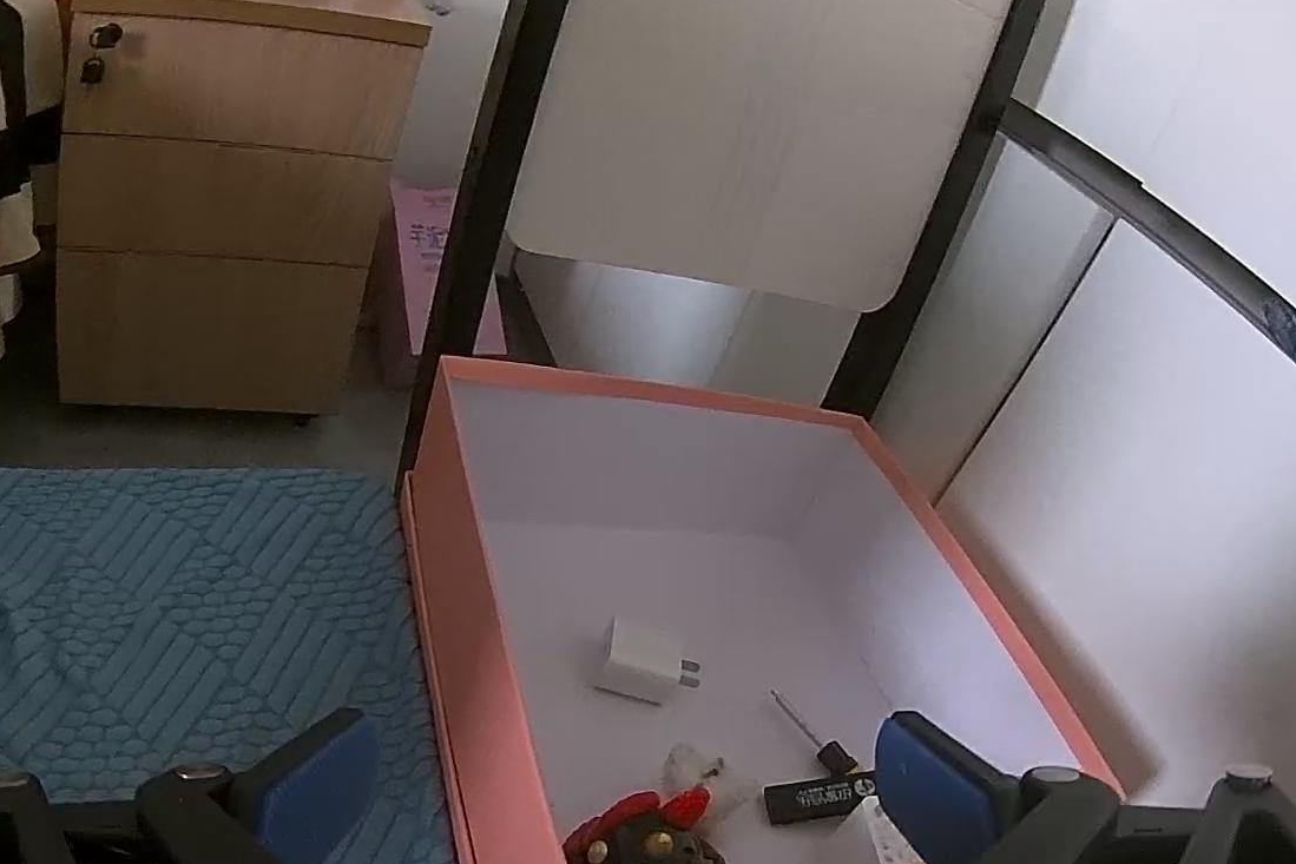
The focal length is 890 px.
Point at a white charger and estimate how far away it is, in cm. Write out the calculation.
Location: (643, 663)
Opposite edges: (642, 700), (661, 630)
Apparent size = √((661 − 642)² + (700 − 630)²) = 73 px
True size ≈ 4.2 cm
Depth = focal length × true size / apparent size = 890 × 4.2 / 73 = 51.2 cm
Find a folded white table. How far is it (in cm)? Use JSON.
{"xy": [749, 72], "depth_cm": 46.7}
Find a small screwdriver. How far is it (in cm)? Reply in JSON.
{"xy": [803, 726], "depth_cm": 52.1}
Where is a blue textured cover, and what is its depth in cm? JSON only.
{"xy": [40, 627], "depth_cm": 39.4}
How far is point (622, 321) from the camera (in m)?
1.19
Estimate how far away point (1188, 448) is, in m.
0.44
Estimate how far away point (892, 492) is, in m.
0.58
